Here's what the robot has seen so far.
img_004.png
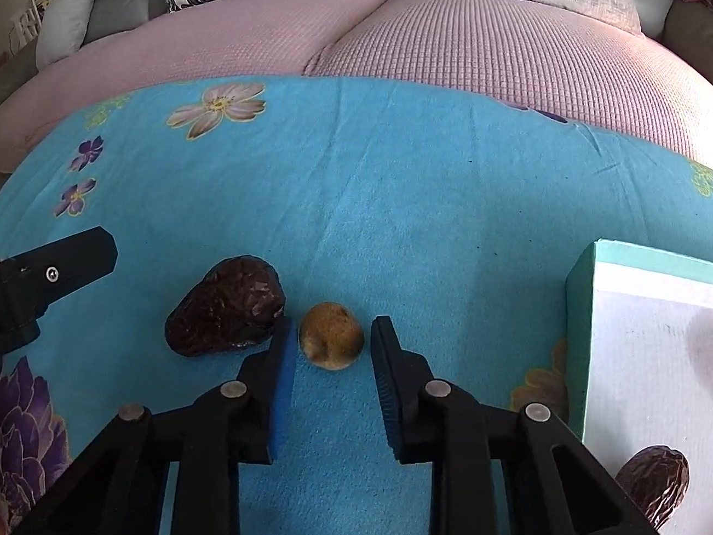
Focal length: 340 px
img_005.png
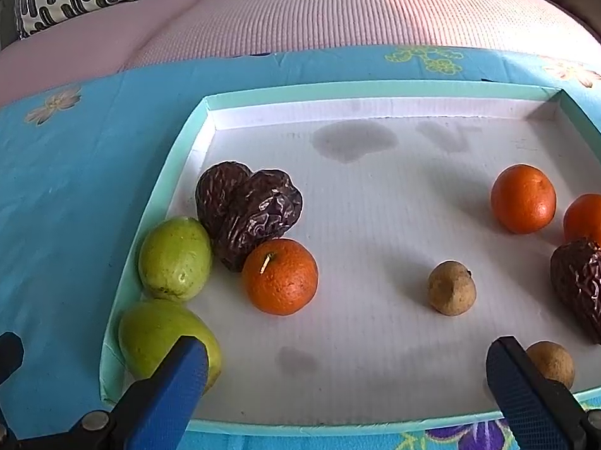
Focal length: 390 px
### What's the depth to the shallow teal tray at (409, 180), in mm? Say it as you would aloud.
Two hundred forty-two millimetres.

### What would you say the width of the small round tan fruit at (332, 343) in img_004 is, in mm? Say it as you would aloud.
Twenty-three millimetres.

